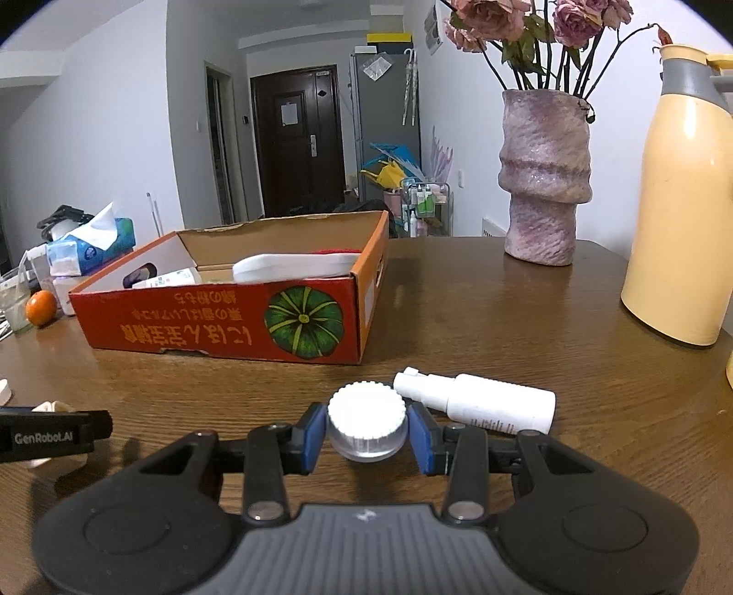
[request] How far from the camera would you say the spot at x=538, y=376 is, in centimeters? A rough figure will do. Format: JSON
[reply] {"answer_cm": 23}
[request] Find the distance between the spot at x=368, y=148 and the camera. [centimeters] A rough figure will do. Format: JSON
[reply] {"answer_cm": 257}
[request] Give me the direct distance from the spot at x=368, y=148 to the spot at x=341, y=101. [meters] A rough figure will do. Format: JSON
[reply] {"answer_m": 1.91}
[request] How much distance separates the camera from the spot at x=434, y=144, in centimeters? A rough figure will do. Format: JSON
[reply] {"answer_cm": 207}
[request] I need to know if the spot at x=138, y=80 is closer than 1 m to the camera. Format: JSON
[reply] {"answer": false}
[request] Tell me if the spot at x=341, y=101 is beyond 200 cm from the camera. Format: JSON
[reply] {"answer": true}
